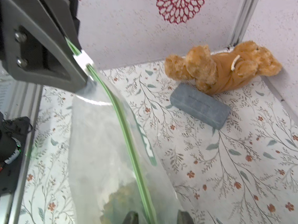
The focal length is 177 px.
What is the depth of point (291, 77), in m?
0.524
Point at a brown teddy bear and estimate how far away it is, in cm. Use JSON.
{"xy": [221, 67], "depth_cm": 46.2}
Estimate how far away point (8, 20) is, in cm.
12.4
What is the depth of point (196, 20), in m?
0.638
